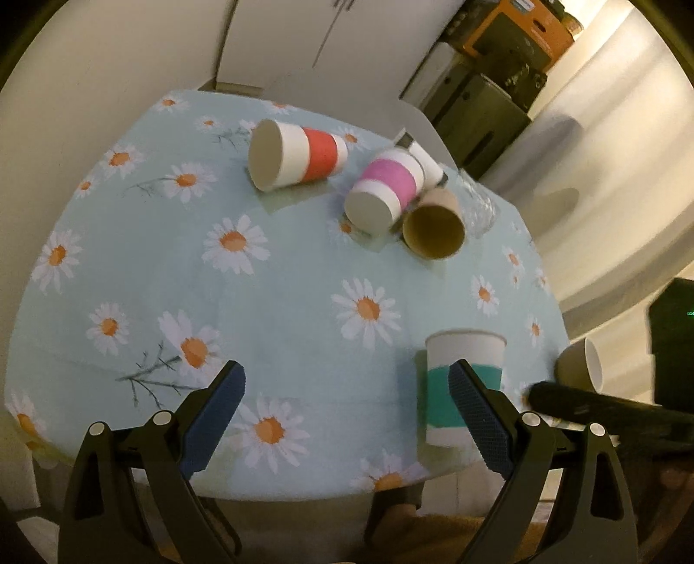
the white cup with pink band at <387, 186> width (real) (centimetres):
6
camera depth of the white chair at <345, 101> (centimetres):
55
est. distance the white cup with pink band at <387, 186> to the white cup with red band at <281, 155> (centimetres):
11
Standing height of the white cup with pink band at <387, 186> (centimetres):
7
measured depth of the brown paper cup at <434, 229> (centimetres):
30
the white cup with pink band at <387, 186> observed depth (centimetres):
25
